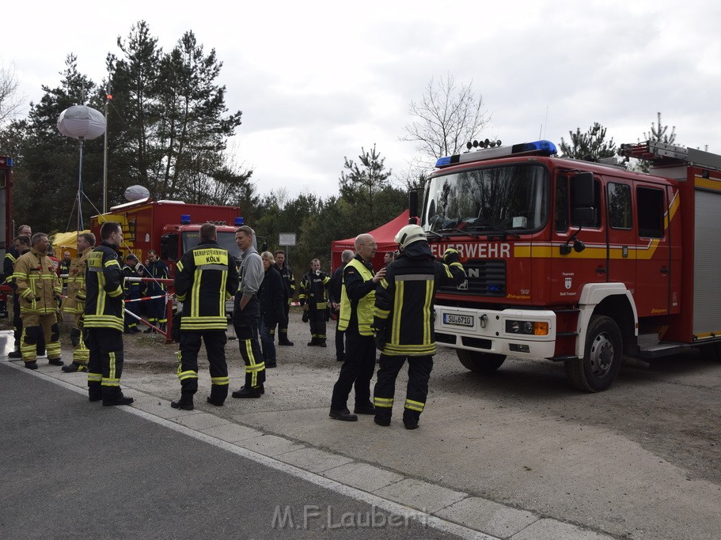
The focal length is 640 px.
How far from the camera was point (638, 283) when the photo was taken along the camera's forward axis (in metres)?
8.42

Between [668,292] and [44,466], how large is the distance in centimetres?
799

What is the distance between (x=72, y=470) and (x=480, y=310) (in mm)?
4718

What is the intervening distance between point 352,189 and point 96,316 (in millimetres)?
19181

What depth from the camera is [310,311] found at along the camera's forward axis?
12.4 metres

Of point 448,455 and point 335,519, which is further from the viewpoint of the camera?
point 448,455

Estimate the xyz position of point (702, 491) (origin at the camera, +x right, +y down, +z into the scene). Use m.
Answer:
(2.43, 1.58, 4.57)

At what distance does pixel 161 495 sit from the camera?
4238 millimetres

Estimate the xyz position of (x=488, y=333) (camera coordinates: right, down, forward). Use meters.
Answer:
(1.50, 0.74, 7.50)

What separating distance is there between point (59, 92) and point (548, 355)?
40284 millimetres

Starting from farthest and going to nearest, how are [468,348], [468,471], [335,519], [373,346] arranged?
[468,348] → [373,346] → [468,471] → [335,519]

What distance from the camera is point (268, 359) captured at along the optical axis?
971 cm

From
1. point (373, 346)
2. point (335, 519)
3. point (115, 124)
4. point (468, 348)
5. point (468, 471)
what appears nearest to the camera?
point (335, 519)

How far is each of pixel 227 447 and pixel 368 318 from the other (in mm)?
1811

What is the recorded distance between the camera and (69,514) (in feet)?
12.8

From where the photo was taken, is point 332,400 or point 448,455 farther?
point 332,400

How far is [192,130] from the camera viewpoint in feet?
106

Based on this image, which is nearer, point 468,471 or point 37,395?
point 468,471

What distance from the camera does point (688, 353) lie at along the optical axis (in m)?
11.6

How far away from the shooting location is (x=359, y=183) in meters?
25.2

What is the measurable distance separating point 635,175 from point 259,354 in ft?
17.6

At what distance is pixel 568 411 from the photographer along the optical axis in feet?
23.1

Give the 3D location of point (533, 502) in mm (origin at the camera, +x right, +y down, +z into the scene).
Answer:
(1147, 1540, 4233)
